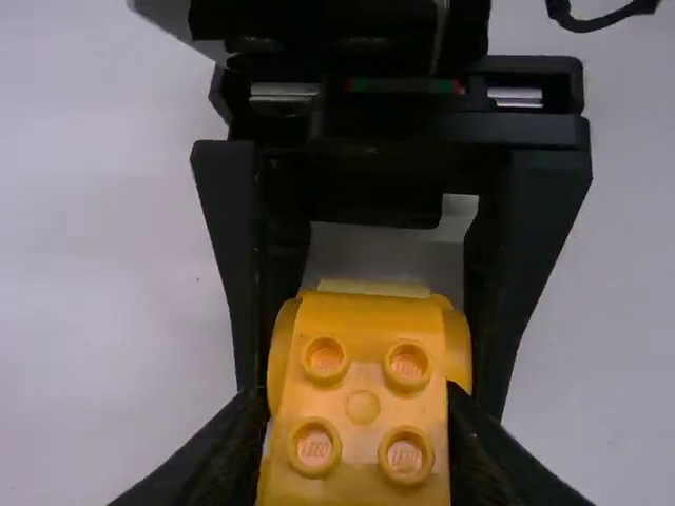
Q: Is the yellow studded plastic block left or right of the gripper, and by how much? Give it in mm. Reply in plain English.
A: Close to 3mm to the right.
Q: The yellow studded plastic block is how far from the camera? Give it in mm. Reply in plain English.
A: It's about 88mm away.
